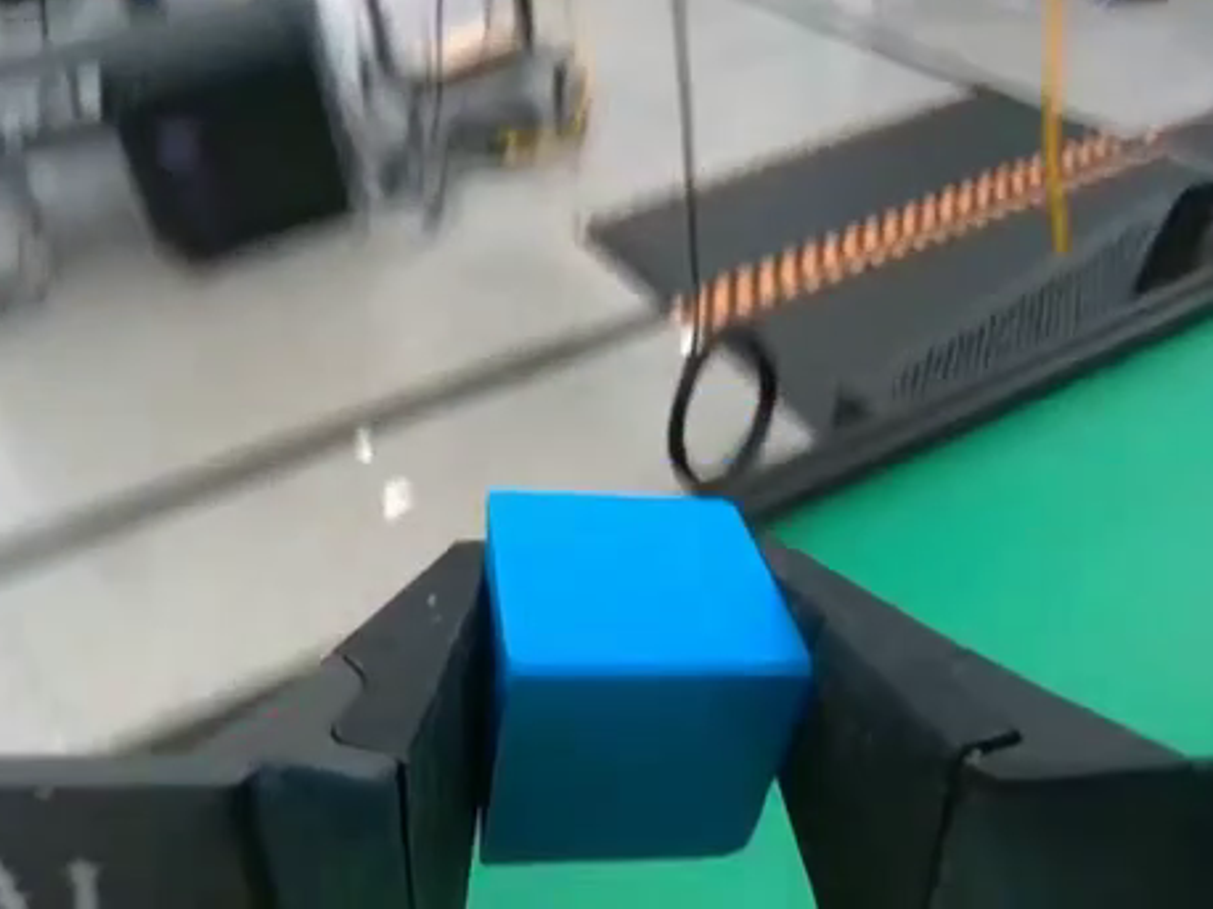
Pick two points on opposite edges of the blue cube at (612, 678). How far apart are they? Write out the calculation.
Physical span ≈ 3.0 cm
Opposite edges: (497, 676), (810, 683)
Apparent span = √((810 − 497)² + (683 − 676)²) = 313 px
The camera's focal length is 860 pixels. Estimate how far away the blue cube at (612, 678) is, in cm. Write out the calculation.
Depth = focal length × physical span / apparent span = 860 × 3.0 / 313 = 8.2 cm
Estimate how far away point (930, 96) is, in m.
2.58
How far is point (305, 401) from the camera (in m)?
1.77
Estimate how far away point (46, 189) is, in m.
2.64
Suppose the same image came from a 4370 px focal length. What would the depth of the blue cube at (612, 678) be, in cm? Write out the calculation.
Depth = focal length × physical span / apparent span = 4370 × 3.0 / 313 = 41.9 cm
